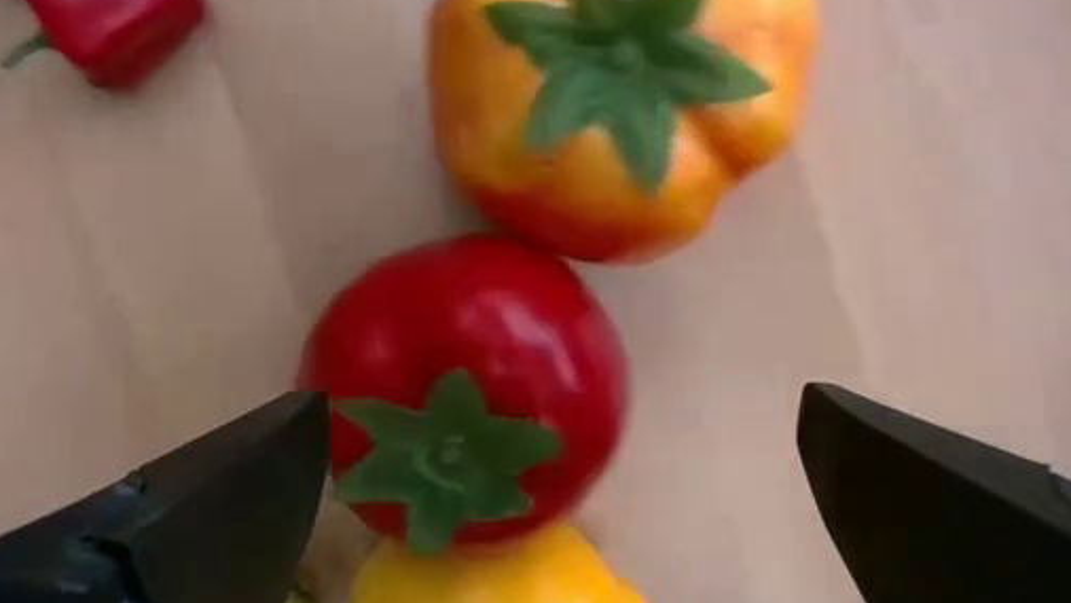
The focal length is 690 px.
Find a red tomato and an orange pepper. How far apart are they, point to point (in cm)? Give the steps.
Red tomato: at (458, 394), depth ~ 12.9 cm
Orange pepper: at (619, 75), depth ~ 12.5 cm
Difference across the image ~ 6.6 cm
Depth difference = 12.9 - 12.5 = 0.4 cm
Distance = sqrt(difference across the image**2 + depth difference**2) = sqrt(6.6**2 + 0.4**2) = 6.6 cm
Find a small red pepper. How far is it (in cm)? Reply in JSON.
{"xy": [111, 7], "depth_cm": 15.8}
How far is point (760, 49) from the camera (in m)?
0.126
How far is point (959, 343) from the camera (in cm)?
19.4
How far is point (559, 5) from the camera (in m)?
0.125
